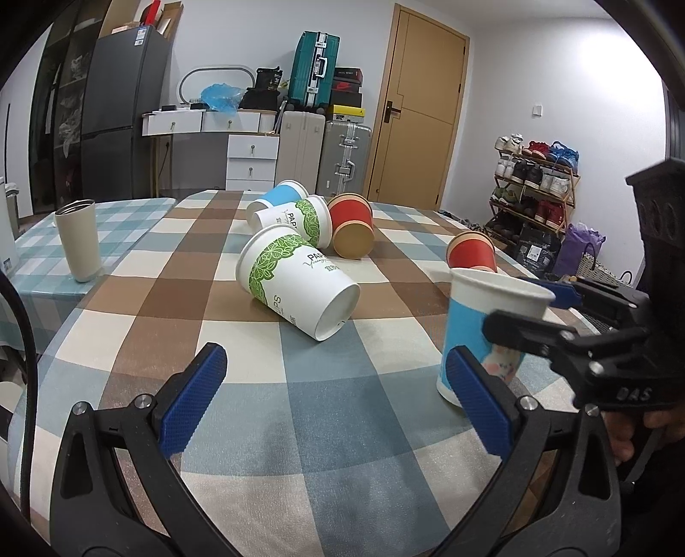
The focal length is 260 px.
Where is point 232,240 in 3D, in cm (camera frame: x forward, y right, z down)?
(37.6, -15.9, -4.9)

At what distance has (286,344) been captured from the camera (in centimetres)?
21.3

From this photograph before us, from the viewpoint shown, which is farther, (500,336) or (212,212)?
(212,212)

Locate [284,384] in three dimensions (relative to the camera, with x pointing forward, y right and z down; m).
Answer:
(0.176, -0.038, 0.081)

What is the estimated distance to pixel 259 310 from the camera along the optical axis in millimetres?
247

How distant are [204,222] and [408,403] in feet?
1.41

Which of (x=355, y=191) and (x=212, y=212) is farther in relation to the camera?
(x=355, y=191)

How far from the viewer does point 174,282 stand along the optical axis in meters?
0.25

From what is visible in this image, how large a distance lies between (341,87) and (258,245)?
97.48 inches

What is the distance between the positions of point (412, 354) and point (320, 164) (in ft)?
7.07

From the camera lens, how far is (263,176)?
2.08 m

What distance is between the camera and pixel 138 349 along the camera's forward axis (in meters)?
0.16

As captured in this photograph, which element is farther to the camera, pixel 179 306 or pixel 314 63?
pixel 314 63

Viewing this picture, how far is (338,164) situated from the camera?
2.13 m

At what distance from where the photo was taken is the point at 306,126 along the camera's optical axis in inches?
76.28

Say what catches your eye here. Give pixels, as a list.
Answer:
- beige tumbler (79, 239)

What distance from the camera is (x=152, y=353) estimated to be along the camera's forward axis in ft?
0.55

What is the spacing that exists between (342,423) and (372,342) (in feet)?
0.30
